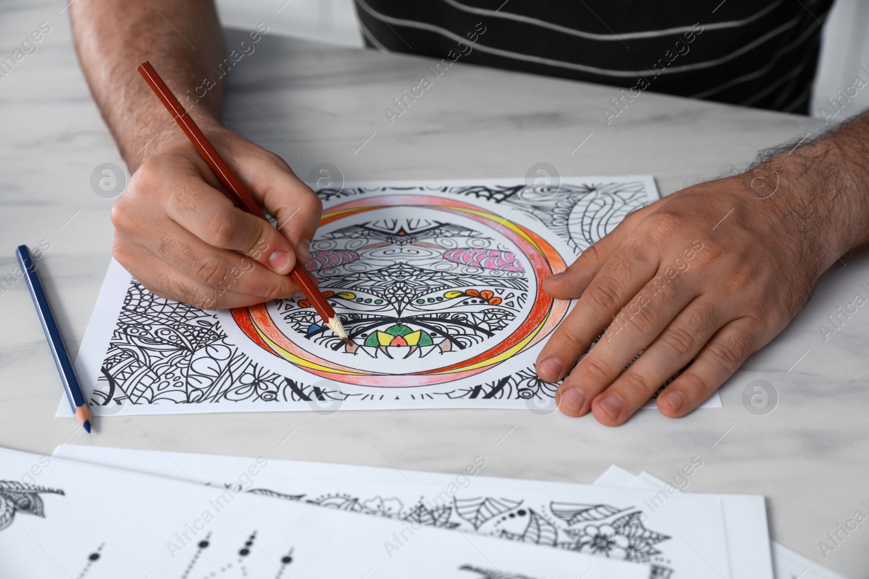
Which of the coloring page at [382, 292] and the spot at [427, 94] is the camera farther from?
spot at [427, 94]
Which of the spot at [252, 485] and the spot at [390, 169] is the camera farther from?
spot at [390, 169]
camera to the orange colored pencil at [237, 189] distance pls
(in inches)
18.3
what depth is the blue colored pencil at [53, 338] at
(in inches)
17.7
If you stretched a string from the spot at [427, 94] straight to the orange colored pencil at [237, 189], how long would it be? (in inches)
8.1
In this picture, how far from the camera is the spot at [68, 301]? (in inches)
18.9
need distance the coloring page at [382, 292] to the blue colored pencil at [53, 338]
(in inches)
6.0
